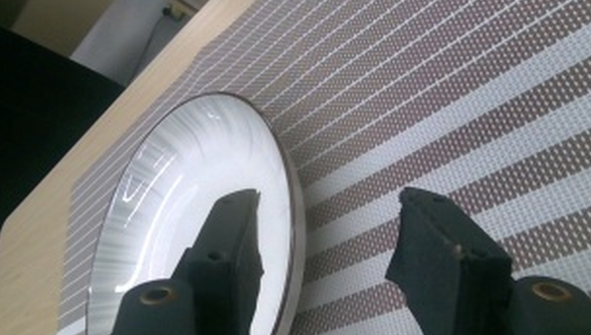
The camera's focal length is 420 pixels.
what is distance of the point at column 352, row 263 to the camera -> 7.1 inches
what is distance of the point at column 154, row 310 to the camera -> 2.6 inches
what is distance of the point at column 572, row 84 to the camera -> 5.7 inches
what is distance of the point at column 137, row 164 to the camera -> 11.0 inches
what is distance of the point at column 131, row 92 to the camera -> 15.9 inches
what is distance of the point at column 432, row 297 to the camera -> 3.2 inches
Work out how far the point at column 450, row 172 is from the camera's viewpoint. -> 6.4 inches
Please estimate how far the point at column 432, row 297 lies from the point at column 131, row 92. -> 15.1 inches
